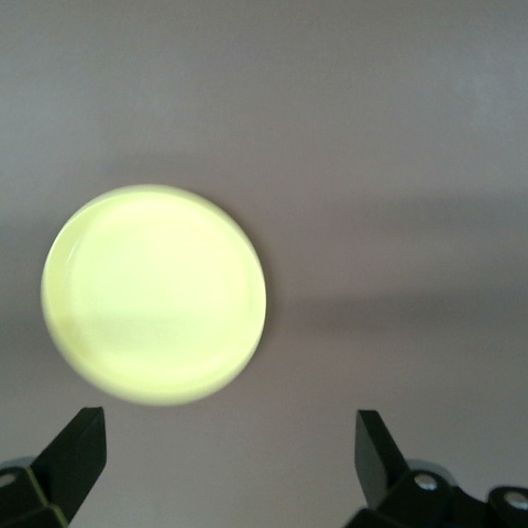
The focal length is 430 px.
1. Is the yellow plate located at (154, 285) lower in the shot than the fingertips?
no
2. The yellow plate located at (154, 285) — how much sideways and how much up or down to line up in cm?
7.9 to the left / 2.0 up
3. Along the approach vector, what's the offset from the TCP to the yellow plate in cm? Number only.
20.0
